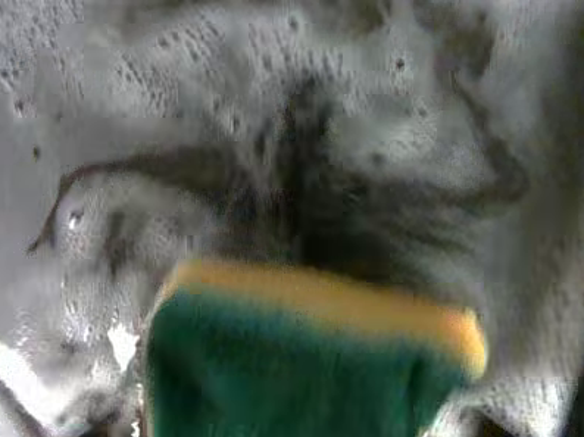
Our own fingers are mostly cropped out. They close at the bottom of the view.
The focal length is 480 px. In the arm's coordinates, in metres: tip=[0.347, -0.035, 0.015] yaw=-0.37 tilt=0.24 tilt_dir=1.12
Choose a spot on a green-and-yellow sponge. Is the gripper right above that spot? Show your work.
Green-and-yellow sponge: at (296, 398)
Where the gripper would land: (292, 435)
Error right in the image ≈ 0.001 m
Error up in the image ≈ 0.015 m
Image right, in the arm's axes = (cos(yaw), sin(yaw)) = (cos(-0.37), sin(-0.37)) = (0.932, -0.362)
Image up, in the arm's axes = (-sin(yaw), cos(yaw)) = (0.362, 0.932)
Move = error right * image right + error up * image up = 0.001 * (0.932, -0.362) + 0.015 * (0.362, 0.932) = (0.006, 0.014) m
Goal = tip + move = (0.347, -0.035) + (0.006, 0.014) = (0.353, -0.021) m
Distance to move = sqrt(0.006^2 + 0.014^2) = 0.015 m
Lined up (within 0.02 m)? 0.015 < 0.02, so yes
